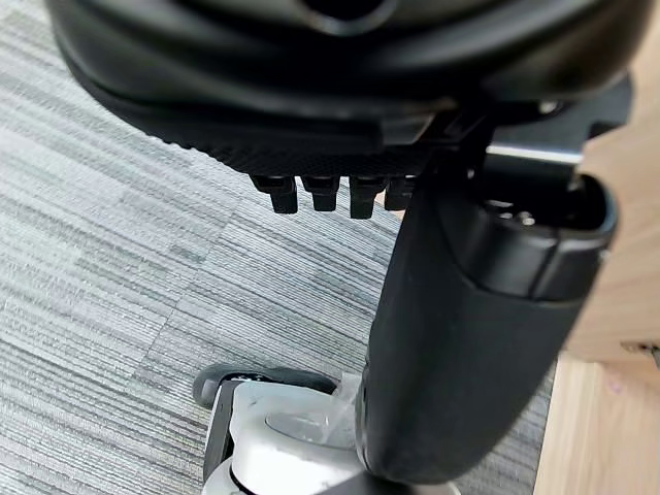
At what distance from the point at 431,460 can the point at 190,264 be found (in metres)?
0.49

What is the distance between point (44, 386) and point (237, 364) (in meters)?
0.25

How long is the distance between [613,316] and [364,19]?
0.50 meters

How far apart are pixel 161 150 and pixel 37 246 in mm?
228

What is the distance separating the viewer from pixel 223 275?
49.0cm

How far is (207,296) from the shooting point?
1.573 feet

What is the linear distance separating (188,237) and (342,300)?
269mm

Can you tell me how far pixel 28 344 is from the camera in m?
0.42

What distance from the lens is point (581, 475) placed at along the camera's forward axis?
0.46m

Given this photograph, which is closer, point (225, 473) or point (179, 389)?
point (225, 473)

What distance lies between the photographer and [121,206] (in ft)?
1.57

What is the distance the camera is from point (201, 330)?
467 mm

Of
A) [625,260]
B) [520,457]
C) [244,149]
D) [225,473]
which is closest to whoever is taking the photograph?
[244,149]

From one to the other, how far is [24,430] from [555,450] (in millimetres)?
774

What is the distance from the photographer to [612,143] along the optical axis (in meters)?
0.24

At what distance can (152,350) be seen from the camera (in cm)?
44.9

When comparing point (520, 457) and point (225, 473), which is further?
point (520, 457)

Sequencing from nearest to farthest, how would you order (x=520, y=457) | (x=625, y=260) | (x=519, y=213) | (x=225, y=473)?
(x=519, y=213) → (x=225, y=473) → (x=625, y=260) → (x=520, y=457)

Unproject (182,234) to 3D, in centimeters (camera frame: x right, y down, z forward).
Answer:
(-25.9, -4.5, 49.1)

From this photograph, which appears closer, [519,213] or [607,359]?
[519,213]

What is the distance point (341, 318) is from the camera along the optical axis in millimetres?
513

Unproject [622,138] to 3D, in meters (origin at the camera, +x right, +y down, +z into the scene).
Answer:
(0.214, -0.095, 0.236)

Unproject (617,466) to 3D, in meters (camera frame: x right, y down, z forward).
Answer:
(0.417, 0.312, 0.461)
